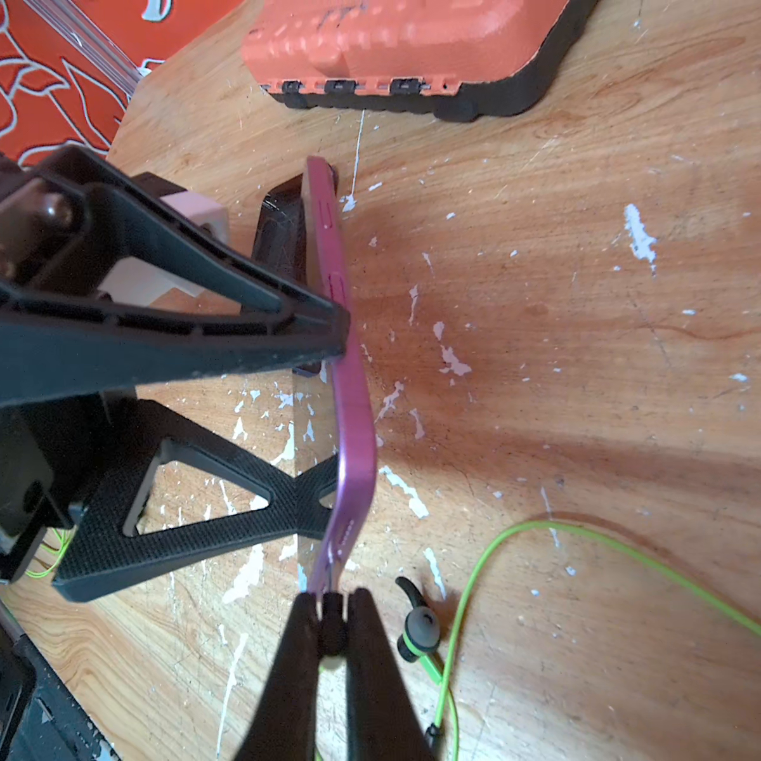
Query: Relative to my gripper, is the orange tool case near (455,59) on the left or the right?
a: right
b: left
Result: a: right
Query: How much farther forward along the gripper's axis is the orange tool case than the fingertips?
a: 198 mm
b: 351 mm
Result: a: 198 mm
